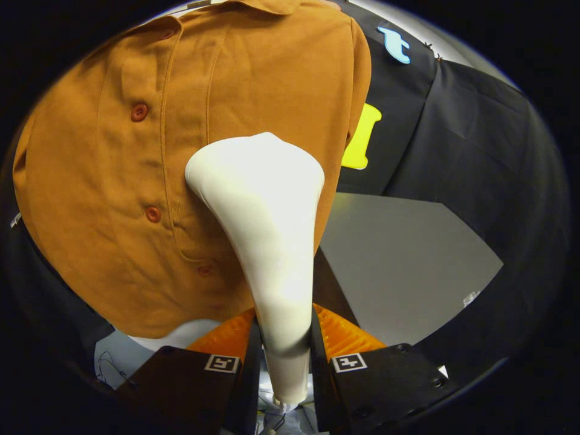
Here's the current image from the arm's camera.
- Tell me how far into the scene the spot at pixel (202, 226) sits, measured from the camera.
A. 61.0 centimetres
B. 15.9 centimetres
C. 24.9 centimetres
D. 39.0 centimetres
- B. 15.9 centimetres
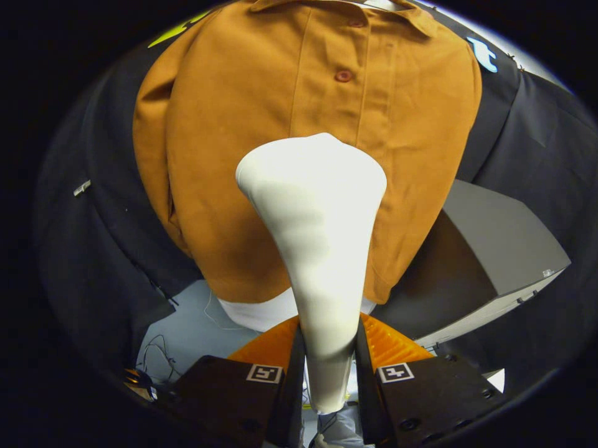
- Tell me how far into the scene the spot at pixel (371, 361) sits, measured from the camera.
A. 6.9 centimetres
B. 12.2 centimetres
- A. 6.9 centimetres
